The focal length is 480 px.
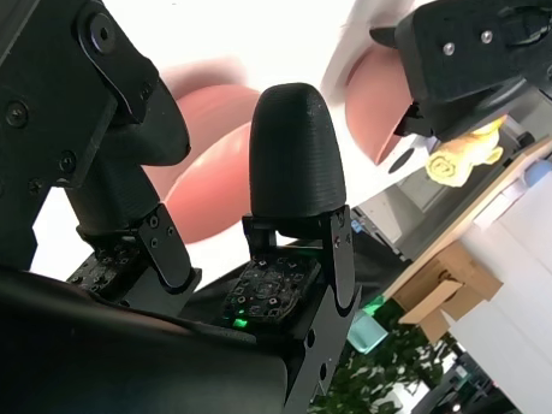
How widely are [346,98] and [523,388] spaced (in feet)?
8.149

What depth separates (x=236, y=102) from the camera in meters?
0.296

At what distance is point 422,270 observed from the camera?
2.277 metres

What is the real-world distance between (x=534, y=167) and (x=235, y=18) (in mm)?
2098

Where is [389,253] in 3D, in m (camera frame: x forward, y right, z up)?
(1.246, 0.301, -0.124)

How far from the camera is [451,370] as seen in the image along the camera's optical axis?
13.761 ft

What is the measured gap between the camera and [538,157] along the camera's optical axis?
1.935m

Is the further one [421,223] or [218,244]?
[421,223]

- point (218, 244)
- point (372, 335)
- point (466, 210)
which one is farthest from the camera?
point (466, 210)

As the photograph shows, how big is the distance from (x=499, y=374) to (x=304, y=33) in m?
2.582

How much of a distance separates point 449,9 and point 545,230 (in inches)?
84.79

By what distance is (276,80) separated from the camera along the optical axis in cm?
36.3

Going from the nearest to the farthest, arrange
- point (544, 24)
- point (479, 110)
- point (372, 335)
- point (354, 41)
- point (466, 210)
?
point (544, 24) < point (479, 110) < point (354, 41) < point (372, 335) < point (466, 210)

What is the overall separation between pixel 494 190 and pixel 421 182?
32.4 centimetres

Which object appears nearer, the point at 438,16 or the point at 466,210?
the point at 438,16

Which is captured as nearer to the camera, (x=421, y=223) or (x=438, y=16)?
(x=438, y=16)

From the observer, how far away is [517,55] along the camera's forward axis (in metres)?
0.293

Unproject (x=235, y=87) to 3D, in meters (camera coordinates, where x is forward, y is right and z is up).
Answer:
(0.312, -0.026, 0.076)

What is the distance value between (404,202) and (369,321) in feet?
3.424

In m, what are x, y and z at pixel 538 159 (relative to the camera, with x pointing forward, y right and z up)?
(2.003, 1.132, 0.206)

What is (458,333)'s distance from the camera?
2506mm

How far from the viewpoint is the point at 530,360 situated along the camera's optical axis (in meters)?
2.281

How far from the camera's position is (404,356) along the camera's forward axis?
3532 millimetres
